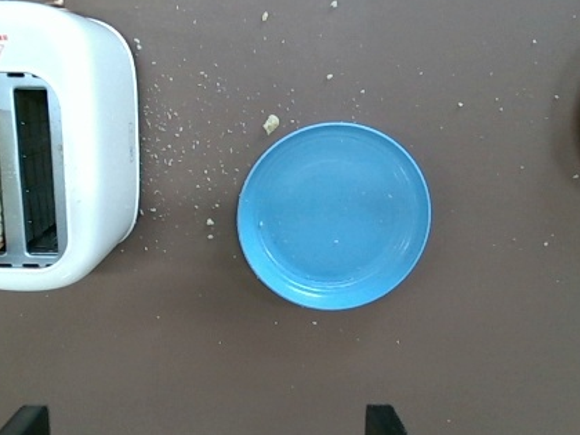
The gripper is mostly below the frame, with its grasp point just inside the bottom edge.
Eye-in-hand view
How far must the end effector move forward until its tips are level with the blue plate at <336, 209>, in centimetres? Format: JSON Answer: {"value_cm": 40.2}
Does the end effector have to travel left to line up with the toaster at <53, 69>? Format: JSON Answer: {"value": true}
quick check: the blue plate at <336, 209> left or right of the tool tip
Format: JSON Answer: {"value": "right"}
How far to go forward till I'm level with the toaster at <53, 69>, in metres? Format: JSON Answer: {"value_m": 0.233}
